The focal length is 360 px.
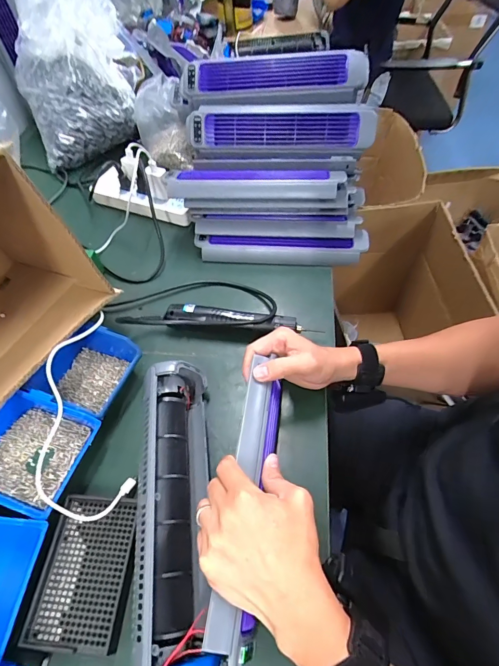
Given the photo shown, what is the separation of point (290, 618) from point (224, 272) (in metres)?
0.51

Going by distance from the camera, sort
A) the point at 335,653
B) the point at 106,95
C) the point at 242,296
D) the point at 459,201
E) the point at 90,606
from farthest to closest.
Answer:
1. the point at 459,201
2. the point at 106,95
3. the point at 242,296
4. the point at 90,606
5. the point at 335,653

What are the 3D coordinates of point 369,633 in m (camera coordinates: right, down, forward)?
(0.091, 0.228, 0.270)

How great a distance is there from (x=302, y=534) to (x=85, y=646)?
0.25 metres

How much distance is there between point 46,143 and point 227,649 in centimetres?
96.3

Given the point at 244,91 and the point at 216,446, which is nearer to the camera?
the point at 216,446

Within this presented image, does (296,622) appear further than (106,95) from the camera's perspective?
No

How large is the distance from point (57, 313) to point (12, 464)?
0.22 metres

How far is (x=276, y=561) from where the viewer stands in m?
0.28

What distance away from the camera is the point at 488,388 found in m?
0.47

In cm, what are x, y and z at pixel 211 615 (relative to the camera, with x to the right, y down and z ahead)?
(-3.3, 24.1, 30.4)

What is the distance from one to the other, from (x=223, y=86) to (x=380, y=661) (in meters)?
0.77

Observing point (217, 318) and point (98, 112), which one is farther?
point (98, 112)

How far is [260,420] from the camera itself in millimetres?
407

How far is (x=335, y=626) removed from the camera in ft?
0.88

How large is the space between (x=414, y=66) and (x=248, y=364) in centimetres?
138.7

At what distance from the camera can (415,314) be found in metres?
1.58

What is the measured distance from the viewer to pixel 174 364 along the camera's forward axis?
17.32 inches

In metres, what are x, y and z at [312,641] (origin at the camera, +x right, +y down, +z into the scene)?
(0.047, 0.227, 0.263)

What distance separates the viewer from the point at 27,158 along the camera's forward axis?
2.795ft

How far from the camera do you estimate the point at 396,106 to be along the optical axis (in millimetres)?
1367

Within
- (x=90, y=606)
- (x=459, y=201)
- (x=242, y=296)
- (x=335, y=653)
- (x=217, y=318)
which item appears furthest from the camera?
(x=459, y=201)

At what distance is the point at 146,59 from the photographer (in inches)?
38.67
